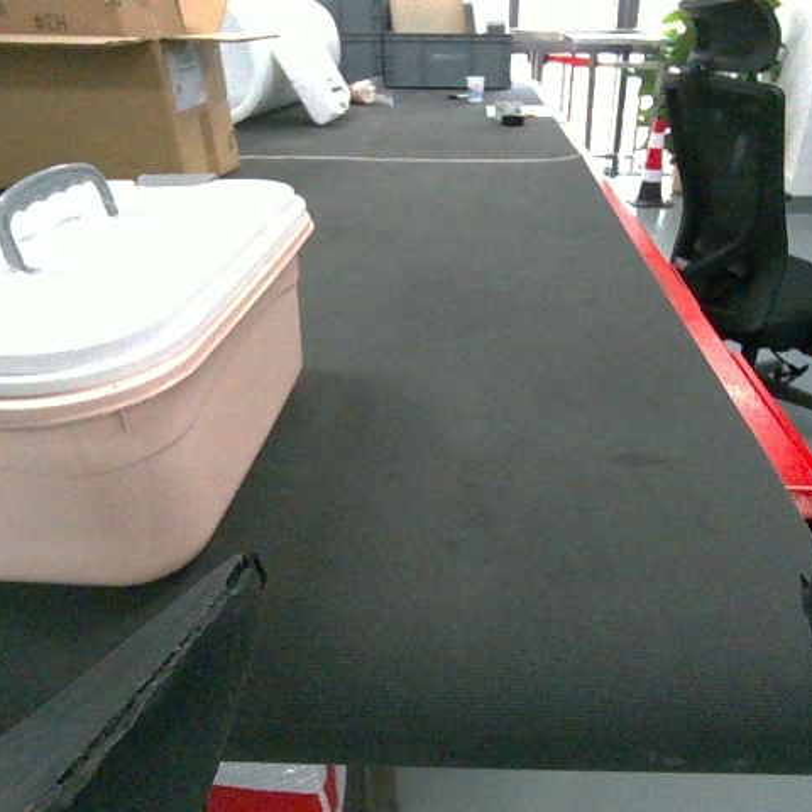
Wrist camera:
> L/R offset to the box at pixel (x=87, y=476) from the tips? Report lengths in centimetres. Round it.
left by 19
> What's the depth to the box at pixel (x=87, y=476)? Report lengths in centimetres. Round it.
32
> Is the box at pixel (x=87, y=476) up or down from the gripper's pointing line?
down
